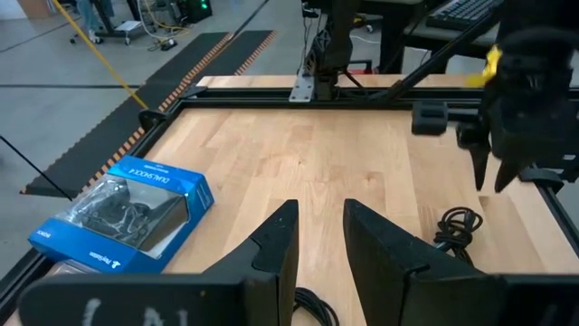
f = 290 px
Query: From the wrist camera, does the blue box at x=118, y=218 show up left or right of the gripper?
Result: left
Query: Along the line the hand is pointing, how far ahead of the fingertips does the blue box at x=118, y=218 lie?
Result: 262 millimetres
